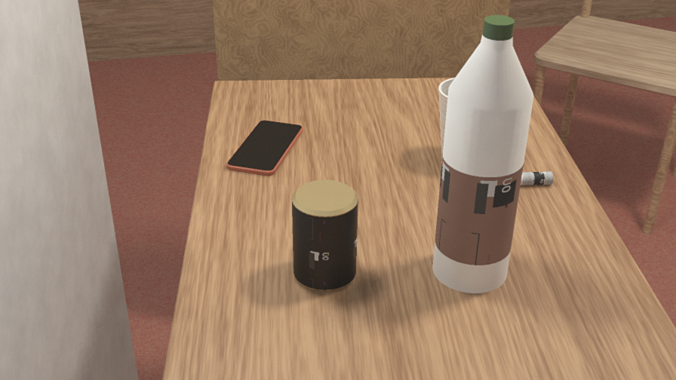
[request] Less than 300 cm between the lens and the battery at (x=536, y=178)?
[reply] Yes.
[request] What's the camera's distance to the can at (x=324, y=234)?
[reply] 89.5 cm.
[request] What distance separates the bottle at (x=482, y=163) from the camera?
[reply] 85.3 cm.
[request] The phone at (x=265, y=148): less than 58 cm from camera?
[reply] No.
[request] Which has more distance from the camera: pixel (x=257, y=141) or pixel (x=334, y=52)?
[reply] Pixel (x=334, y=52).
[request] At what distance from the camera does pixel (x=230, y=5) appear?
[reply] 155.4 cm.
